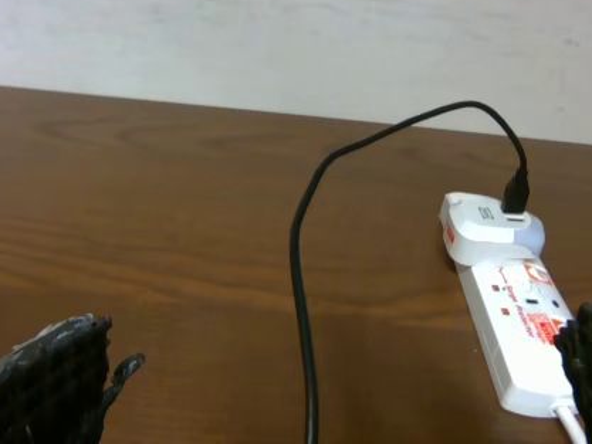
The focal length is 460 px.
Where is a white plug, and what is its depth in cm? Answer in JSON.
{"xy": [494, 240], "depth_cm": 33.9}
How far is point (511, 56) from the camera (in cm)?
57.6
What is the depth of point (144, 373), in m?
0.271
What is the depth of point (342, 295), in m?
0.339
